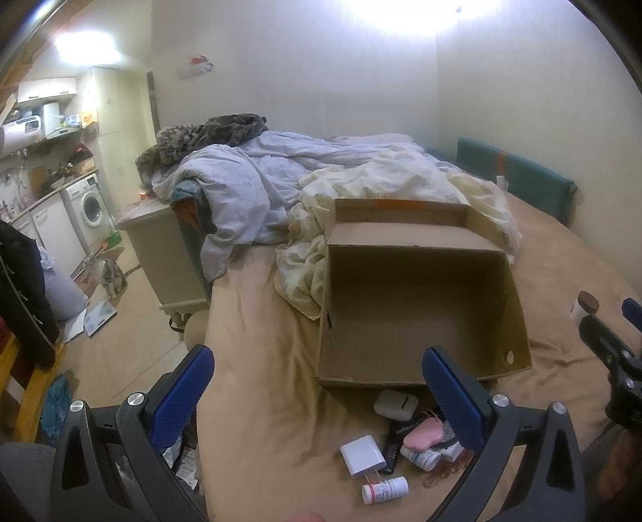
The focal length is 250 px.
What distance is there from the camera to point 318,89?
4.743 feet

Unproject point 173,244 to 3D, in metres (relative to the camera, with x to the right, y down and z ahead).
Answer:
(-0.536, -0.068, 0.793)

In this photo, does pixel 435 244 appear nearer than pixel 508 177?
Yes

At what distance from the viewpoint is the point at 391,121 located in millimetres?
1640

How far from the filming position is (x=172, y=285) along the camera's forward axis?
0.906 meters

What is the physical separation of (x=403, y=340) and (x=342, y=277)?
144 mm

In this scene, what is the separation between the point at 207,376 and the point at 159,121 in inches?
78.09

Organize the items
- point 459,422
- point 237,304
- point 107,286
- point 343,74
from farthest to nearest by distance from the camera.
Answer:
point 343,74 > point 107,286 > point 237,304 > point 459,422

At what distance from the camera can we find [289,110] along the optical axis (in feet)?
4.909

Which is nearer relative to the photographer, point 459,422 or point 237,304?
point 459,422

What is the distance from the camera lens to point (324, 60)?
4.330 feet

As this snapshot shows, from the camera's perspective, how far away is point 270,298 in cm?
49.0

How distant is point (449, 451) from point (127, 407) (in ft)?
1.014

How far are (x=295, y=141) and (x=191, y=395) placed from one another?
41.51 inches

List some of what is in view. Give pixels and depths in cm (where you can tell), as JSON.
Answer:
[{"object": "open cardboard box", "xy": [417, 321], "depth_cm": 38.2}, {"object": "washing machine", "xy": [89, 208]}, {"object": "cat", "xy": [105, 273], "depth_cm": 119.4}, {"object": "white case", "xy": [395, 405], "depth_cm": 27.4}, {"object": "cream cabinet", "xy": [160, 250], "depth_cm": 79.9}, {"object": "white charger", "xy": [363, 454], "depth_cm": 21.7}]

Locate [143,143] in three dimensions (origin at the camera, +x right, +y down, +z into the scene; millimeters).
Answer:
(-2534, -1739, 2606)

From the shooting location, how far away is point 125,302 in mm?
1202

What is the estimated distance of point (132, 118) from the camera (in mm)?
2311
